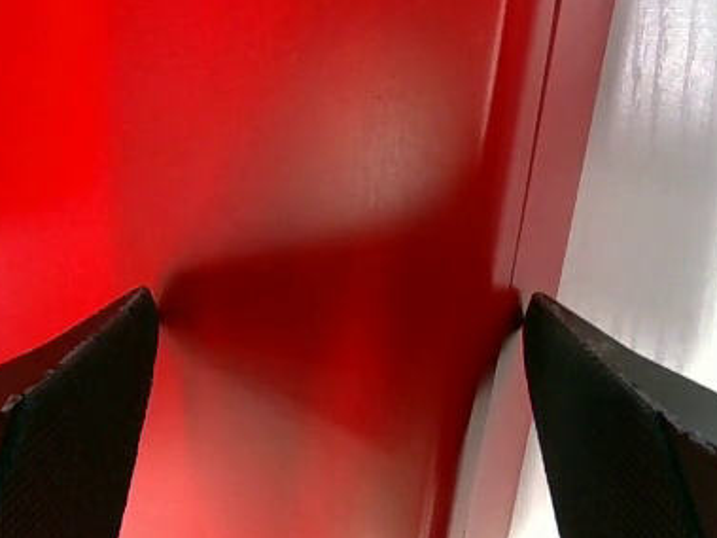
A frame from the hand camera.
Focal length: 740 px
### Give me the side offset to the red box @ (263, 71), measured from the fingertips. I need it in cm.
left 1.3

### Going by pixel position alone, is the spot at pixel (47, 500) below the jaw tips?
yes

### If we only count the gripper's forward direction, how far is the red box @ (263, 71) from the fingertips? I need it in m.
0.021

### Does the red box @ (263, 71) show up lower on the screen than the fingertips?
no

